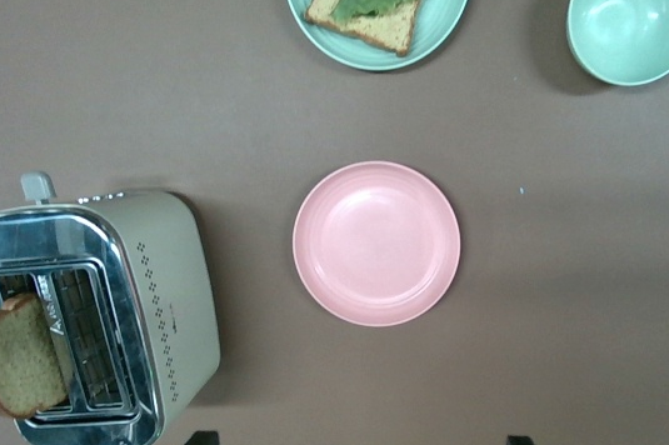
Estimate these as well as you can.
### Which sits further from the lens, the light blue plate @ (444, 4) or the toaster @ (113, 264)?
light blue plate

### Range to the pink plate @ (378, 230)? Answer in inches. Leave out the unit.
23.3

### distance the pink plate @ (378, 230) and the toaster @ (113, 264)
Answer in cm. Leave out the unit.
28.6

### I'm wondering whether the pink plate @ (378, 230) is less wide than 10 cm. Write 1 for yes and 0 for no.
0

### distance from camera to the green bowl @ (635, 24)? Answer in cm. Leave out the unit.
51.9

